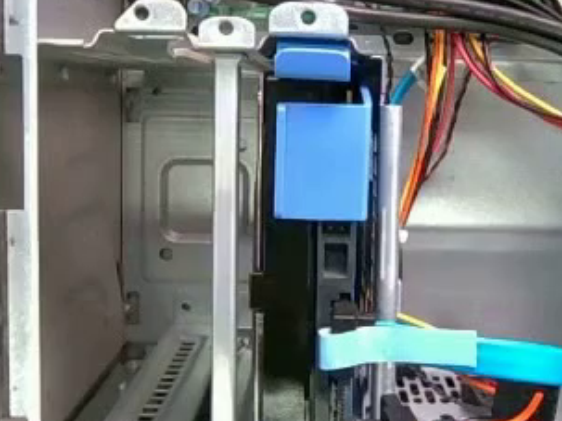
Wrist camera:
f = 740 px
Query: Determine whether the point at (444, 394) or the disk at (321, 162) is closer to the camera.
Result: the disk at (321, 162)
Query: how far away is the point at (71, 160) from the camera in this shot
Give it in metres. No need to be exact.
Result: Roughly 0.26 m from the viewpoint.
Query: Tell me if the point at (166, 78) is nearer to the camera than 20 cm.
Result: No.
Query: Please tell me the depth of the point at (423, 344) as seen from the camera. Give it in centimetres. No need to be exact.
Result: The depth is 16 cm.
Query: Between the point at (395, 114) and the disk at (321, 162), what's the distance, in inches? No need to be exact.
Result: I get 1 in.
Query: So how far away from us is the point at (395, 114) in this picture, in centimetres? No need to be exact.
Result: The point at (395, 114) sits about 17 cm away.
